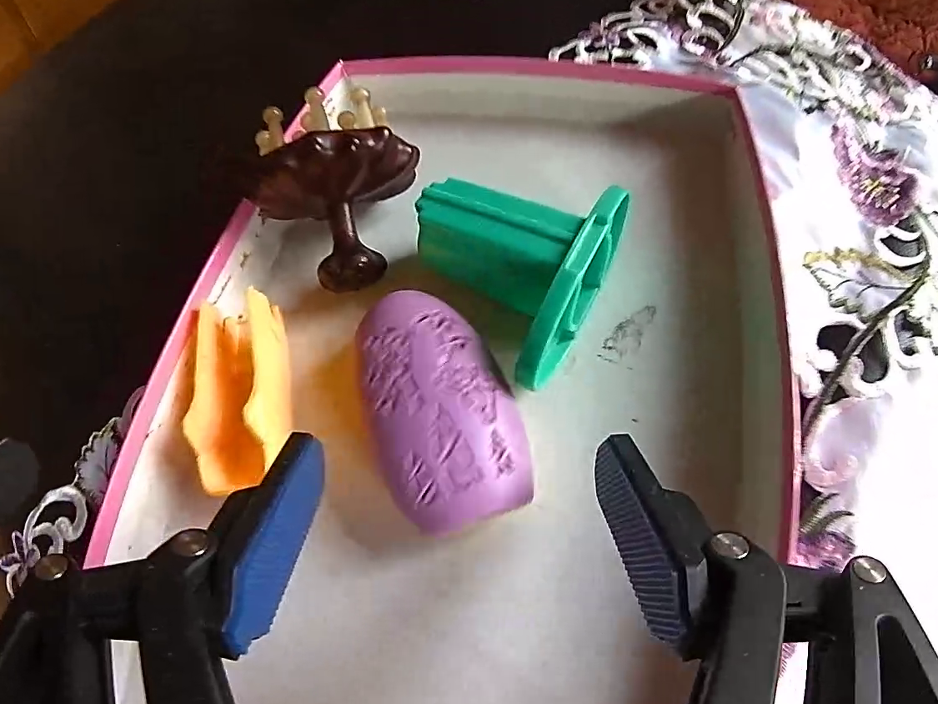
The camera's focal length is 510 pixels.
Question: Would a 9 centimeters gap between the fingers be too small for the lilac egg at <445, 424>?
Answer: No

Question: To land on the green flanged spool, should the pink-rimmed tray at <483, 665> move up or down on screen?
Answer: up

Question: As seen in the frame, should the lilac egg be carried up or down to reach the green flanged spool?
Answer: up

